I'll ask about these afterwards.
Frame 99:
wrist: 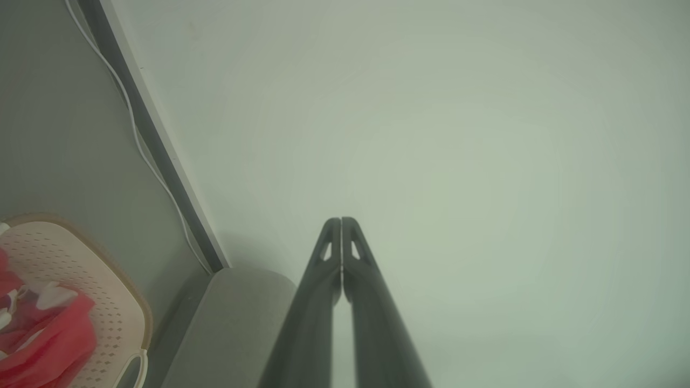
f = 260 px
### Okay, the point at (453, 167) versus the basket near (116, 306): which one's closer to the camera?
basket near (116, 306)

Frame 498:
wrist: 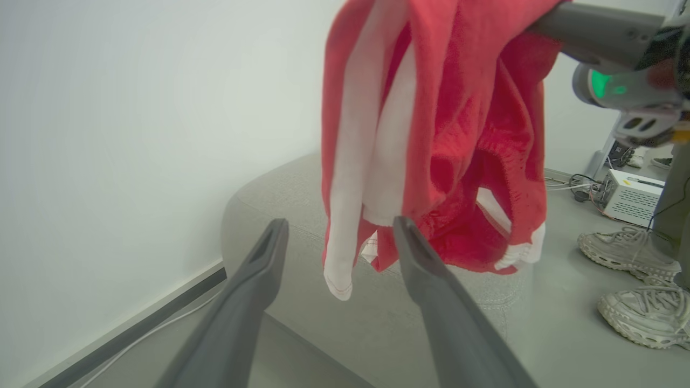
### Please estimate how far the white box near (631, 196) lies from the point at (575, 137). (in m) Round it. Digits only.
0.38

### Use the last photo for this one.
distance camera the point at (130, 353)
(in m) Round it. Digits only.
0.56

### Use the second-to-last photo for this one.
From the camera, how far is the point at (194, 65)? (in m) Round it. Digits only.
0.55

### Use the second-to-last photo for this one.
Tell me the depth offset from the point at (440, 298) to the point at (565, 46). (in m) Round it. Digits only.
-0.44

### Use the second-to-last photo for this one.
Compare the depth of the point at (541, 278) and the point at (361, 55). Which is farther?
point at (541, 278)

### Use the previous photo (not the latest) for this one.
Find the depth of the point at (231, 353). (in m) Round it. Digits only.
0.56

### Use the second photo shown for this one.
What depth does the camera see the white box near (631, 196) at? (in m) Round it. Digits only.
1.00

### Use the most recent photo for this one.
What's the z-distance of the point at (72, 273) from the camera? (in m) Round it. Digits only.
0.46

